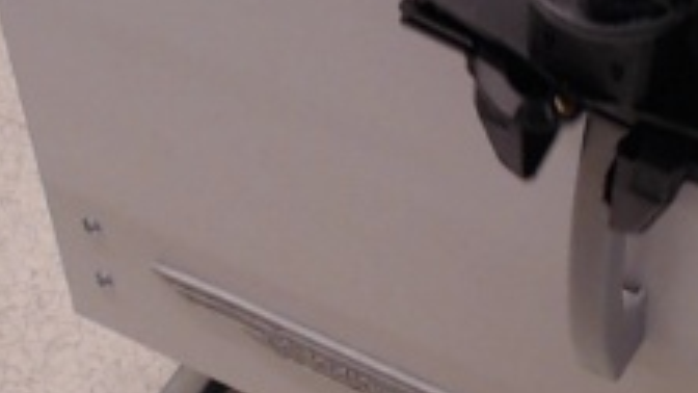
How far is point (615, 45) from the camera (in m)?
0.38
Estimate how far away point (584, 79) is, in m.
0.42
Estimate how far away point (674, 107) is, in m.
0.42
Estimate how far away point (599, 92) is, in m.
0.42
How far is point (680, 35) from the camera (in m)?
0.42
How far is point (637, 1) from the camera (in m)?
0.37
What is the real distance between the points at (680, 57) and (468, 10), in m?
0.05
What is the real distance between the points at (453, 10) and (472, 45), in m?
0.02
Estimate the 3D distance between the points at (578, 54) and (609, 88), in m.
0.01
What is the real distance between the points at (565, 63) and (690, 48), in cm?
3.0
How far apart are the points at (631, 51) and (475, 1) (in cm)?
4.9
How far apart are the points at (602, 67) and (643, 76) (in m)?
0.009
